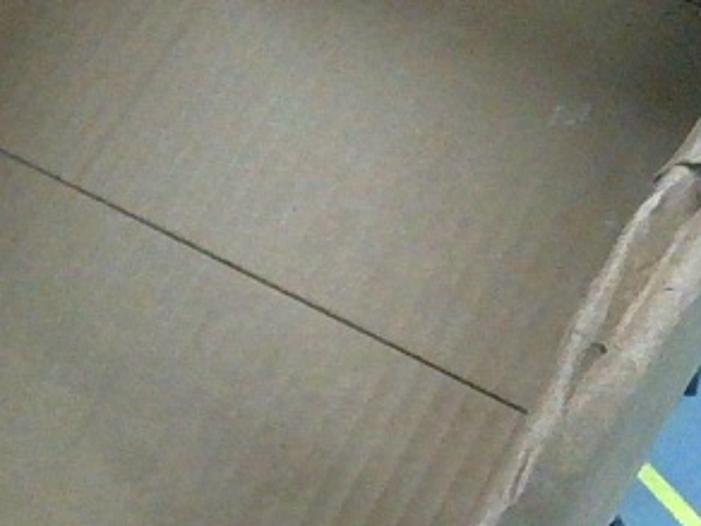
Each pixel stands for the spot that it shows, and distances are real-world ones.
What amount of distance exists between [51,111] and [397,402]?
0.495 feet

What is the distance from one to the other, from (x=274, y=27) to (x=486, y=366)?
0.138 meters

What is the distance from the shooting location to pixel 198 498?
265 millimetres

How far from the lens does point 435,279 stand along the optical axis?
28.7cm

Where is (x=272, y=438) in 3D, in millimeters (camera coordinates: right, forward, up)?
(-22, 271, -50)

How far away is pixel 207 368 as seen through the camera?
281 millimetres

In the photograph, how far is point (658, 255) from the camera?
0.088 metres

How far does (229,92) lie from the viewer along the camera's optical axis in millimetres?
323

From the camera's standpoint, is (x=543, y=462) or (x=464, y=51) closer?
(x=543, y=462)

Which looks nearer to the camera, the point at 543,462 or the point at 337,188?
the point at 543,462

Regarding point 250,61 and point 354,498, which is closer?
point 354,498

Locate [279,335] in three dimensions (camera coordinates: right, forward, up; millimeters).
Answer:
(-21, 284, -22)

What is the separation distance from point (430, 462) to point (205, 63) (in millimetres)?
154

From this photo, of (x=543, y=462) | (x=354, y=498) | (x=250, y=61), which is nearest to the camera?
(x=543, y=462)

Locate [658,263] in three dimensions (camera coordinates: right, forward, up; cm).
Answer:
(2.8, 8.8, 0.0)

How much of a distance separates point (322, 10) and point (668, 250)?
26.1 cm

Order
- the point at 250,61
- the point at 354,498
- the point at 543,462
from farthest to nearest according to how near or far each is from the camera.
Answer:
the point at 250,61, the point at 354,498, the point at 543,462

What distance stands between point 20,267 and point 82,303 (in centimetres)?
2.4

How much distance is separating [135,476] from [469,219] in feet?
0.408

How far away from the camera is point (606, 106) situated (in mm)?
306

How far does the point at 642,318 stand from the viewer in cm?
8.4

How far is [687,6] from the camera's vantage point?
31.5 cm

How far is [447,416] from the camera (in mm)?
267
